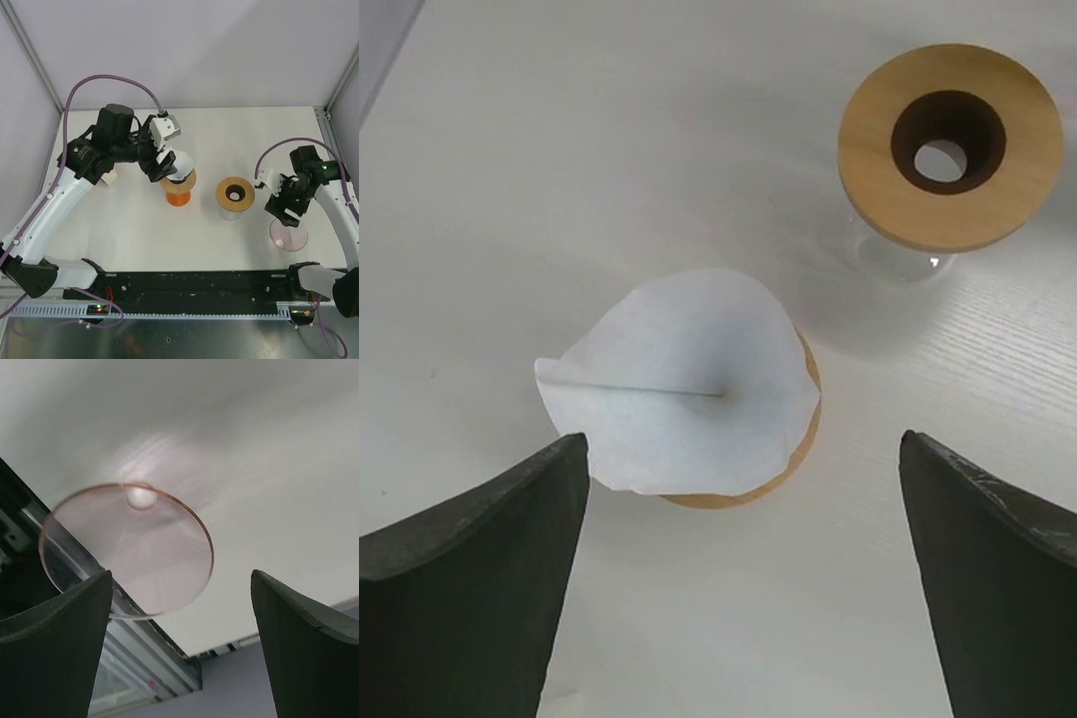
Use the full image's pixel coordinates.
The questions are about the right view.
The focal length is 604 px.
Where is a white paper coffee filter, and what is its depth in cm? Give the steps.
Location: (677, 381)
Endpoints: (621, 300), (757, 489)
Size in the image = √((757 - 621)² + (489 - 300)²) = 233 px
True size ≈ 9.6 cm
Distance = focal length × true size / size in the image = 604 × 9.6 / 233 = 24.9 cm
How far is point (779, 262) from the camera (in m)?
0.482
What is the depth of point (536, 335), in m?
0.498
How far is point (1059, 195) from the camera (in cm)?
46.3
